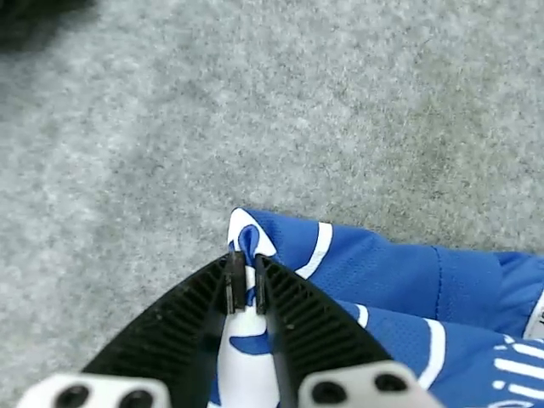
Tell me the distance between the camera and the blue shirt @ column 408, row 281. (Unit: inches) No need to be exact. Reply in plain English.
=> The blue shirt @ column 408, row 281 lies at roughly 5in from the camera.
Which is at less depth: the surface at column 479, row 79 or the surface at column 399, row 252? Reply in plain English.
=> Out of the surface at column 479, row 79 and the surface at column 399, row 252, closest to the camera is the surface at column 399, row 252.
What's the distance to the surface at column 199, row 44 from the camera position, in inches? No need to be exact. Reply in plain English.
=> Relative to the camera, the surface at column 199, row 44 sits at a depth of 5in.
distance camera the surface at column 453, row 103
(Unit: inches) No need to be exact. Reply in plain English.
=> The surface at column 453, row 103 is at a depth of 6in.
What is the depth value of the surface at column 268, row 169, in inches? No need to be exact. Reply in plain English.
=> From the viewpoint of this photo, the surface at column 268, row 169 is 6in away.
